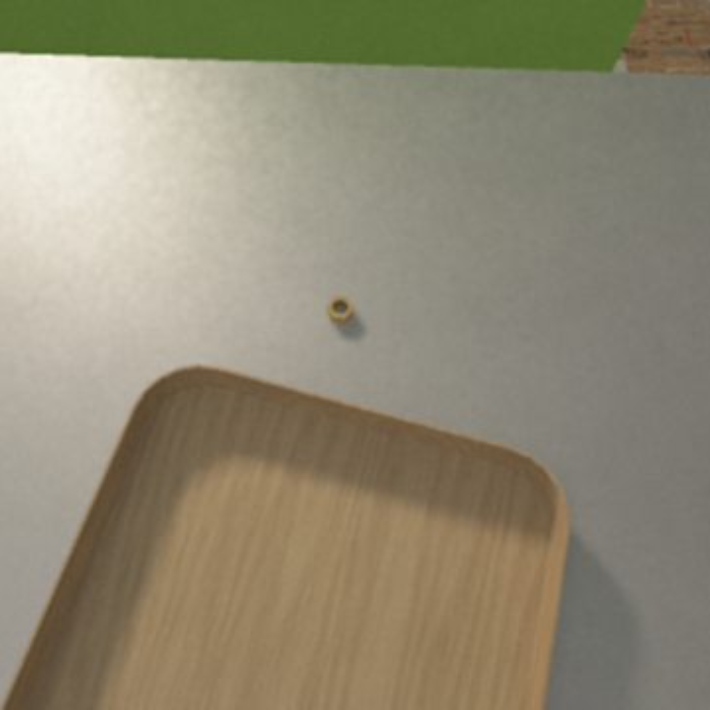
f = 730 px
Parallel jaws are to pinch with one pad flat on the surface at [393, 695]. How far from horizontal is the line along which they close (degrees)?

90

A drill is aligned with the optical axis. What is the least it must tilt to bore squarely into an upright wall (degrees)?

64

